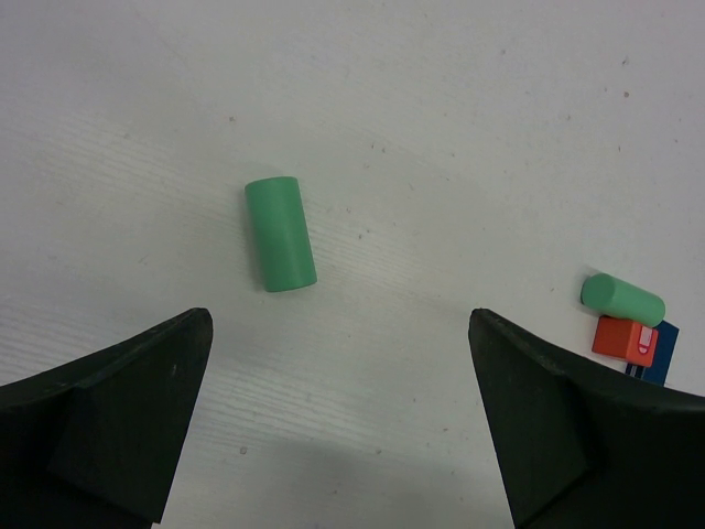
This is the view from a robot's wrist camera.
**After a top-bottom mirror of this image, would the dark blue rectangular block at pixel (666, 349) sit in the left or right half?**
right

**If you guide a person facing the camera toward the orange-red cube at pixel (628, 341) by clock directions, with 12 straight ahead, is it closer to 9 o'clock or 3 o'clock?**
9 o'clock

**Suppose the orange-red cube at pixel (628, 341) gets bumped leftward in the photo. Does that move it toward the centre?**
yes

